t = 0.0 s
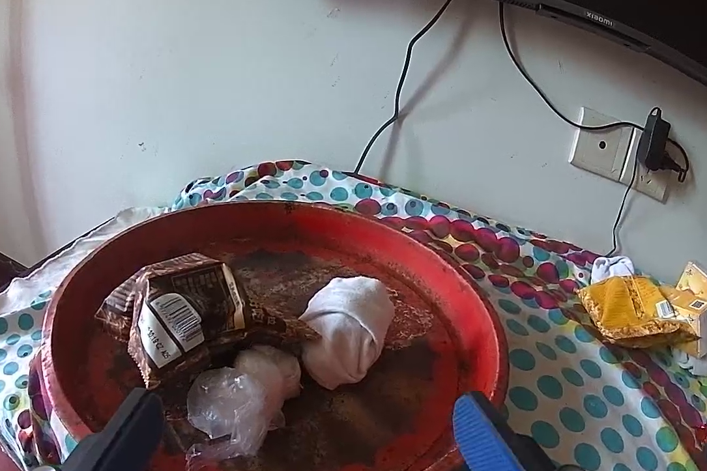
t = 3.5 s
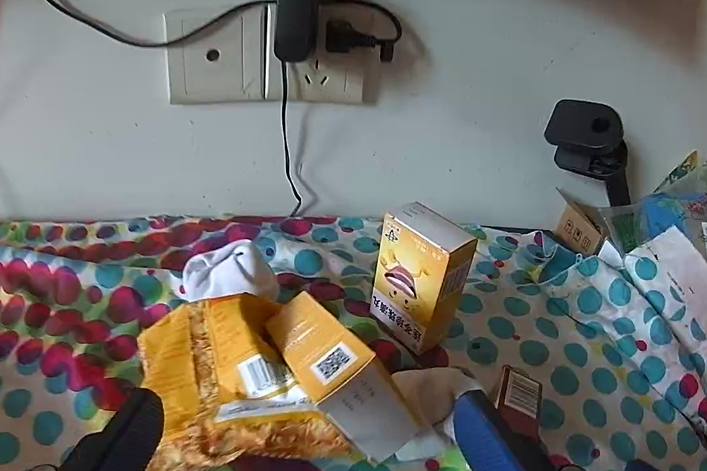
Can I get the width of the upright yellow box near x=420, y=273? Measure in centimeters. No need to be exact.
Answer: 6
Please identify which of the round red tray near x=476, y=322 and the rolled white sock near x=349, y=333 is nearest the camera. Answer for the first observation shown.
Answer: rolled white sock
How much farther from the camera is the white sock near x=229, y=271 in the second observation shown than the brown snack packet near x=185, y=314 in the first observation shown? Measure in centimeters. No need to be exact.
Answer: 4
